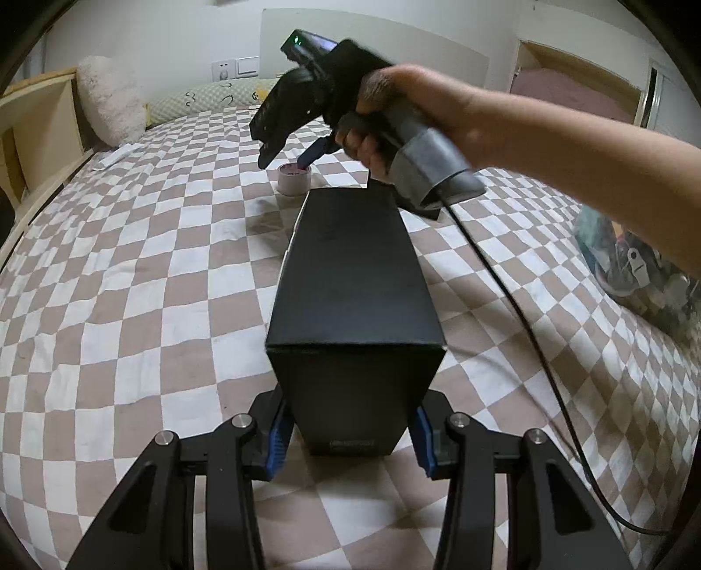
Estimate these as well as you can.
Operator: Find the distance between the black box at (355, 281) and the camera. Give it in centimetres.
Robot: ~7.3 centimeters.
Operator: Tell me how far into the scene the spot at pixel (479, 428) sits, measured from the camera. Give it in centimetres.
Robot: ~6.9 centimeters.
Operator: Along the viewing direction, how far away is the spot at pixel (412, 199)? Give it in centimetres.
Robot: ~15.3 centimeters.
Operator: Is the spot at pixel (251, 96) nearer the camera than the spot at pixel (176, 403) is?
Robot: Nope.
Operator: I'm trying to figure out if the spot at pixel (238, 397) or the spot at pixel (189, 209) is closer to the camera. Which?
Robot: The spot at pixel (238, 397).
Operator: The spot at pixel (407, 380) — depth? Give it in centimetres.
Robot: ~6.8 centimeters.
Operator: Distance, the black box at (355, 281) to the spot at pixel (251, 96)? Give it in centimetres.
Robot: ~92.5 centimeters.
